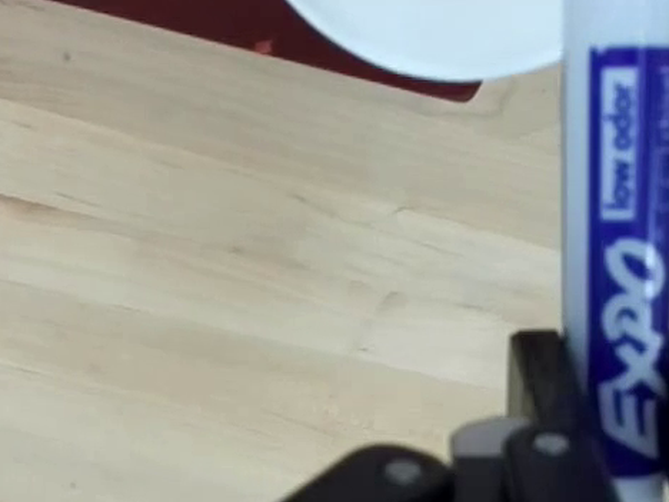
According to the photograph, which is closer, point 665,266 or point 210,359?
point 665,266

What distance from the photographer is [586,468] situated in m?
0.12

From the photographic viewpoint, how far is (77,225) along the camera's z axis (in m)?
0.42

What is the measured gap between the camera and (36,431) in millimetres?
501

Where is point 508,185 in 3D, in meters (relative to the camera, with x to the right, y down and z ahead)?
(0.069, -0.026, 0.409)

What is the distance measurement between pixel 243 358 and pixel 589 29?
342mm

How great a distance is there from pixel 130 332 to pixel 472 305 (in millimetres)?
148

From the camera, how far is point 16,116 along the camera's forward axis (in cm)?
39.2

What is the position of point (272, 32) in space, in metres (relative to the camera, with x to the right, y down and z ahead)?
(-0.019, -0.067, 0.330)

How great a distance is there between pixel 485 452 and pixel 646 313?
37 millimetres

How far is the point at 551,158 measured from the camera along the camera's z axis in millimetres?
401

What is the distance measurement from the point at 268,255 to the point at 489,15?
0.793ft

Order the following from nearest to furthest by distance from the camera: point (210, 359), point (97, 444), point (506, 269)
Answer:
point (506, 269)
point (210, 359)
point (97, 444)

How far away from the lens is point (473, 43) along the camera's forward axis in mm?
200

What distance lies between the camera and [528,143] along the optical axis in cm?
39.7

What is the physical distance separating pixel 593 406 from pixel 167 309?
0.32m

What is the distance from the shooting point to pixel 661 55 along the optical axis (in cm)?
14.4

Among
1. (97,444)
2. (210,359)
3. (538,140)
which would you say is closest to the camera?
(538,140)

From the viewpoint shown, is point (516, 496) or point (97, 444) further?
point (97, 444)

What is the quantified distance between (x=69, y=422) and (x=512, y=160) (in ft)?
0.80

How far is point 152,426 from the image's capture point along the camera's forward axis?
1.640 feet

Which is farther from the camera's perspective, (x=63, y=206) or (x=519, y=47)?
(x=63, y=206)

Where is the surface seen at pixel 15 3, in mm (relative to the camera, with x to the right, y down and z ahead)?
(-105, -82, 364)
